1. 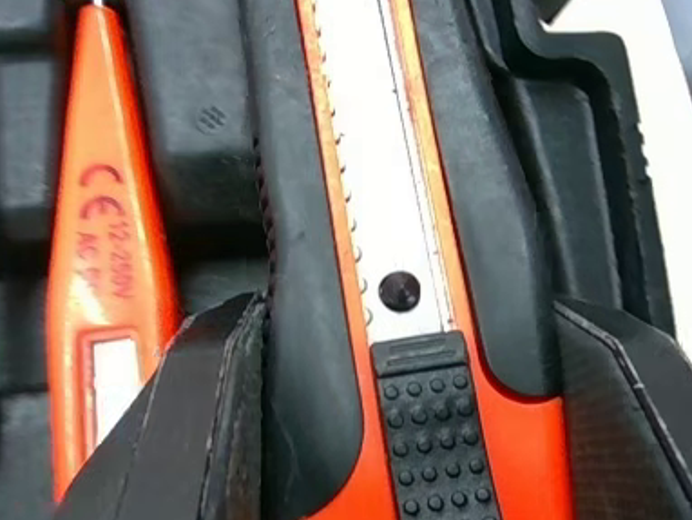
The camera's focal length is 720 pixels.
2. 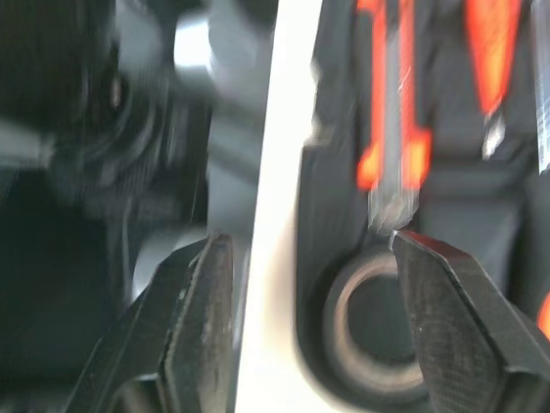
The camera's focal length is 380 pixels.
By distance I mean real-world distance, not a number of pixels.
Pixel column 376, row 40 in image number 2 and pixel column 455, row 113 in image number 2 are 48 mm apart.
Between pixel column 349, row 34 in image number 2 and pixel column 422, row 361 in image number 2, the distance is 144 mm.
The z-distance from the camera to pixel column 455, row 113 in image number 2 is 150 mm.
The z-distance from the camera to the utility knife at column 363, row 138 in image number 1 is 101 mm.
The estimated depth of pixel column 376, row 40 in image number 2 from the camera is 167 mm.
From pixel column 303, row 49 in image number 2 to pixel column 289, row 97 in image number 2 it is 25 mm.
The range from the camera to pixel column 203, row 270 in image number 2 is 73 mm.
